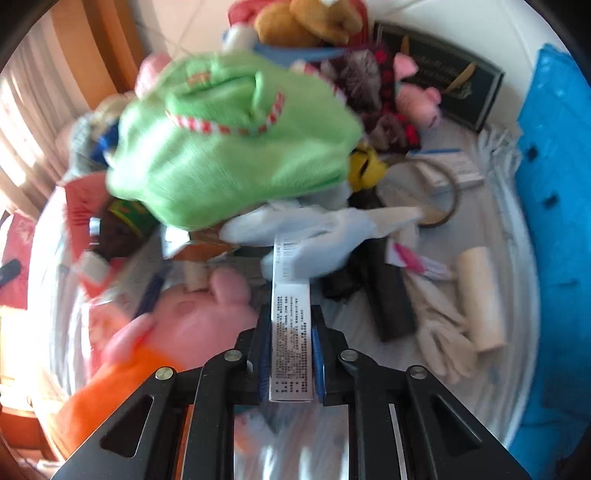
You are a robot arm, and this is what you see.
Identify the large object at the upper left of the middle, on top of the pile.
It is a light green fabric item with red-and-white trim.
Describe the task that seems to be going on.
A gripper seems to be picking an item out of a bin of mixed objects.
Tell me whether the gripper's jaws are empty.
No, they're holding something.
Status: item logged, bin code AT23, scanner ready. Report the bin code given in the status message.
The bin code is AT23.
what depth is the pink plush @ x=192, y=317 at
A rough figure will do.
Around 131 mm.
